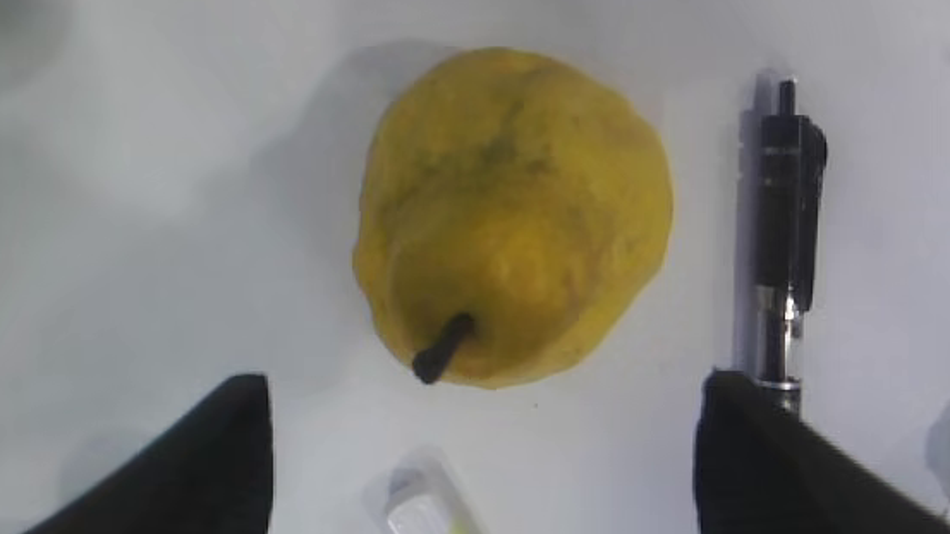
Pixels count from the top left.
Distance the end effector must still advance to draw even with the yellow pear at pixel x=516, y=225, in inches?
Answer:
The yellow pear at pixel x=516, y=225 is 1.0 inches ahead.
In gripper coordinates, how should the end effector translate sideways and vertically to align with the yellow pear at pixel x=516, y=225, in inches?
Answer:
You'd move 0.2 inches right and 0.8 inches up.
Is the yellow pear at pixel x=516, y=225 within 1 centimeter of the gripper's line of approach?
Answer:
no
